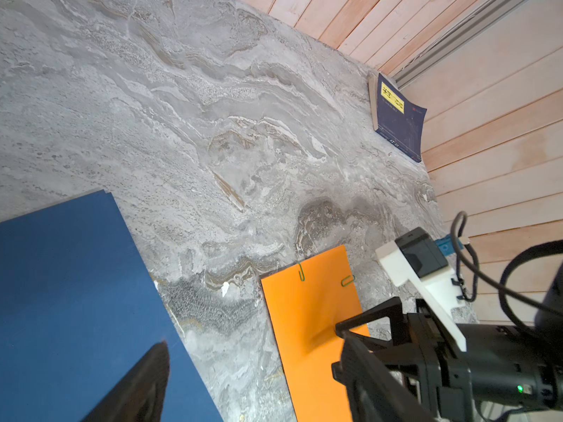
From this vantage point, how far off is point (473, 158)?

It's roughly 63.6 centimetres from the lens.

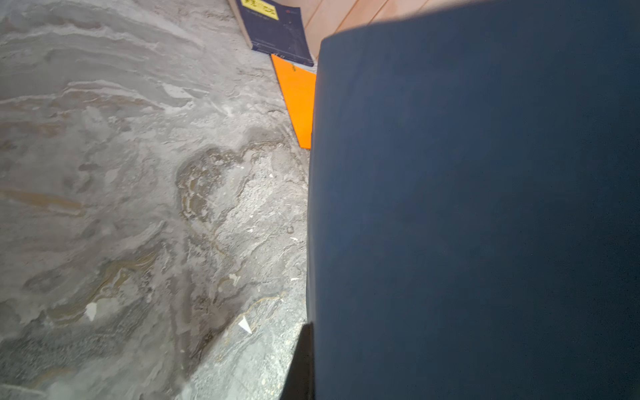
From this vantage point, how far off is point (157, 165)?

It's roughly 25.1 centimetres from the lens.

